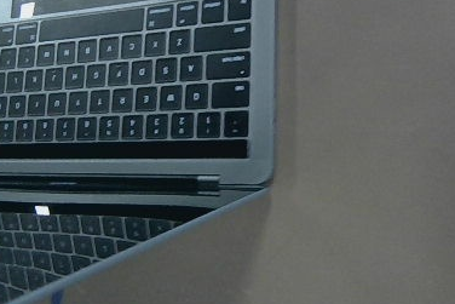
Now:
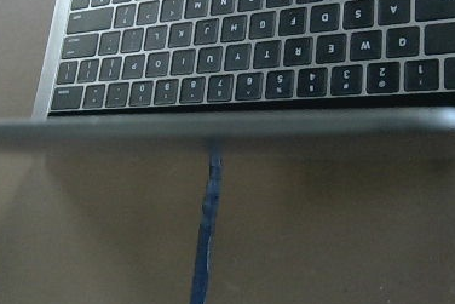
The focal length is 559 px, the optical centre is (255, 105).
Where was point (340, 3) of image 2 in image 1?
[153, 59]
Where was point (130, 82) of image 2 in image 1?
out of view
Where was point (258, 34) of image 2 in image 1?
[93, 83]
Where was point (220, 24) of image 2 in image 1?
[64, 73]
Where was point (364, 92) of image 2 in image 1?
[169, 137]
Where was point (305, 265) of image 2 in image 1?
[131, 273]
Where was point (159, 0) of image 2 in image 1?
[16, 48]
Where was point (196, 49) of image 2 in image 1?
[46, 94]
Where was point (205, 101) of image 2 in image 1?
[54, 140]
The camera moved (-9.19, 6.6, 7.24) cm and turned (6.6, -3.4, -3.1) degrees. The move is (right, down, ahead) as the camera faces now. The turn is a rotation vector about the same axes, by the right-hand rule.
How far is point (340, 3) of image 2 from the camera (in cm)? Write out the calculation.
Match in image 1: (153, 59)
Lens distortion: small
Corrected for the turn = (153, 59) rotated by (-6.6, 3.4, 3.1) degrees = (188, 119)
Shift in x = 188 − 340 = -152 px
Pixels from centre = 188 − 255 = -67 px
Depth = (focal length × move right − pixels from centre × move ahead) ÷ shift = (559 × (-9.19) − (-67) × 7.24) ÷ (-152) = (-5137.21 − (-485.08)) ÷ (-152) = -4652.13 ÷ (-152) = 30.6 cm
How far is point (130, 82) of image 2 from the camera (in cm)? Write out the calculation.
Match in image 1: out of view, so can't triangulate
Depth by eye ≈ 35.9 cm
